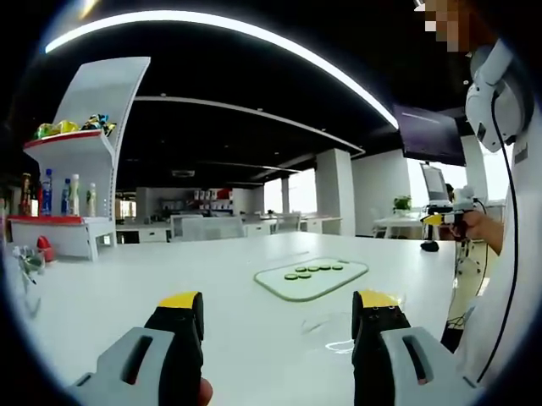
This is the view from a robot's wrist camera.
**distance camera point (x=370, y=245)**
It's 0.73 m away.

**Camera-to-point (x=257, y=225) range?**
It's about 2.79 m away.

**How far does point (x=274, y=206) lie from the point of view of this shot?**
About 6.04 m from the camera.

**Taking 9 m as the threshold, is point (x=240, y=194) beyond it from the camera? True or false?**
False

**How far from the camera would you say point (x=305, y=77) is?**
Close to 2.15 m.

**Which sits further from the lens, point (x=148, y=269) or point (x=230, y=306)?**
Point (x=148, y=269), by depth.

**how far point (x=305, y=77) from point (x=148, y=269)**
Around 2.85 m.

